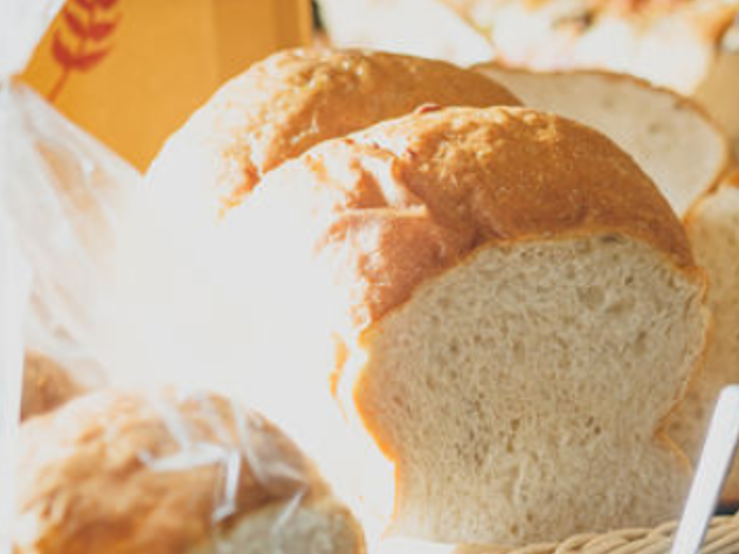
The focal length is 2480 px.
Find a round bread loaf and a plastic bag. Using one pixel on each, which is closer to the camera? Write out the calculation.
Round bread loaf: at (473, 321), depth ≈ 69.8 cm
Plastic bag: at (100, 484), depth ≈ 54.6 cm
Depths: 54.6 < 69.8
Closer to the camera: plastic bag
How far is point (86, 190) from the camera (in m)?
0.605
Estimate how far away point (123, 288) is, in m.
0.600
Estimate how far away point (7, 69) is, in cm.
58.3
